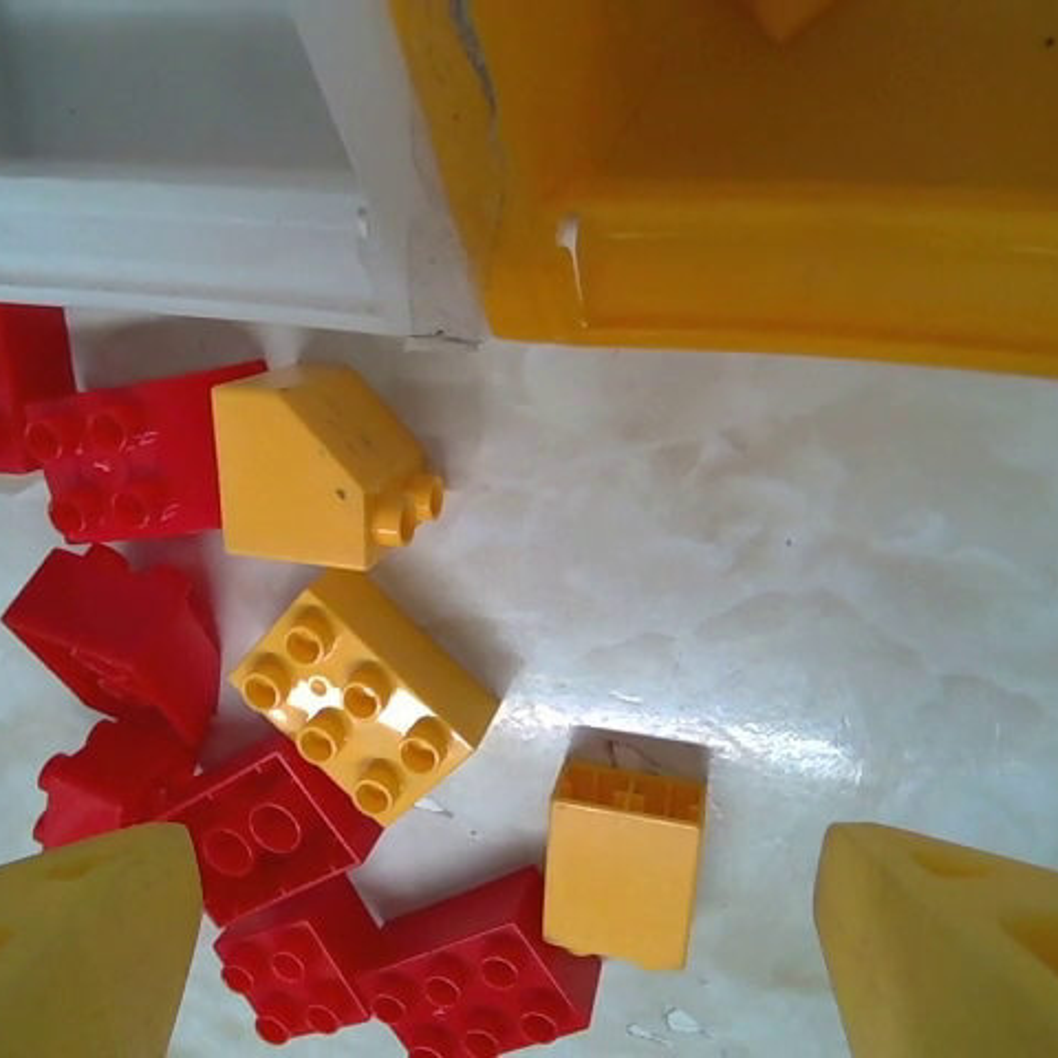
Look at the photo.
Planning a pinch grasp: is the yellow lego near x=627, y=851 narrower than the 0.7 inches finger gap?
No.
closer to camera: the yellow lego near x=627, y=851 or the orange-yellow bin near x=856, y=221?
The orange-yellow bin.
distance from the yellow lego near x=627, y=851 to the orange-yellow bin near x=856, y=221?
5.0 inches.
